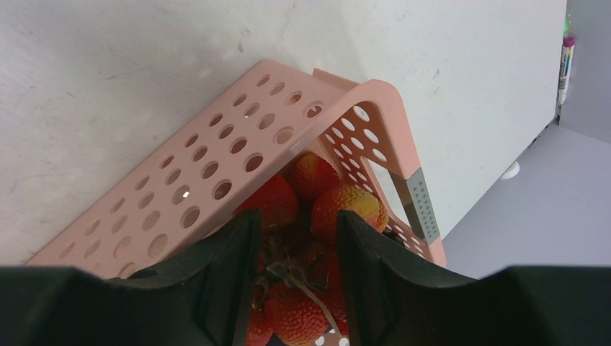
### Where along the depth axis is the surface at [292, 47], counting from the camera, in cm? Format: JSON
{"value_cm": 17.6}

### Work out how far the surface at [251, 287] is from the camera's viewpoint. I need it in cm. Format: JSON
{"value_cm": 11.9}

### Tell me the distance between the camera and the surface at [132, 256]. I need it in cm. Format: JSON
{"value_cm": 11.5}

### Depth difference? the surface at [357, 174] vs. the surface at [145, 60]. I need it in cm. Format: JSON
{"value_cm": 6.8}

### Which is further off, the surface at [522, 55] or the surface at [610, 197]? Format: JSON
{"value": "surface at [610, 197]"}

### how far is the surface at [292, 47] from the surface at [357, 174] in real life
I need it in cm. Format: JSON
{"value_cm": 8.9}

